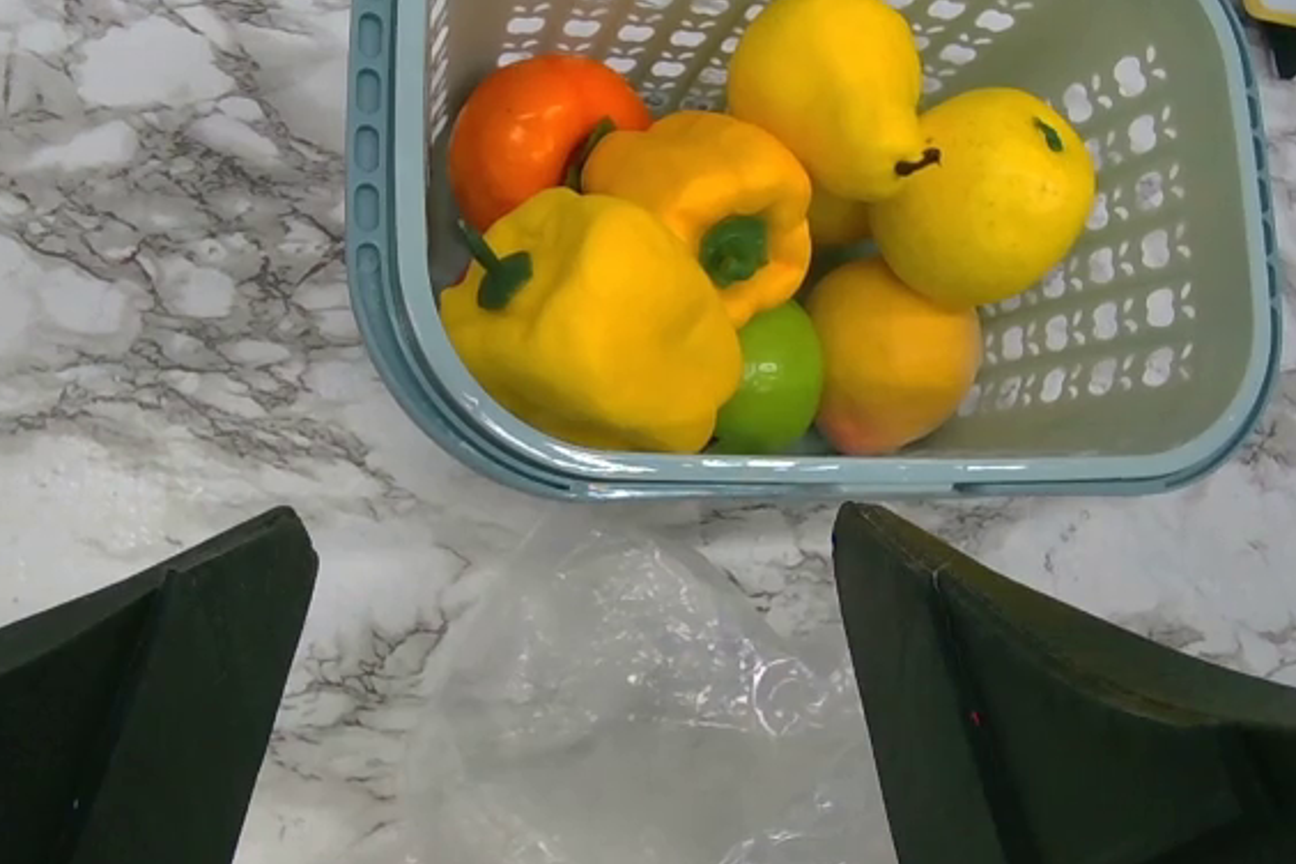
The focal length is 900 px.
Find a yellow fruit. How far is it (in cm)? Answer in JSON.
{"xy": [982, 226], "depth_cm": 32.2}
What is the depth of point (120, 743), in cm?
9.0
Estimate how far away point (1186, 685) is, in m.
0.074
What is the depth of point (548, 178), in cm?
33.0
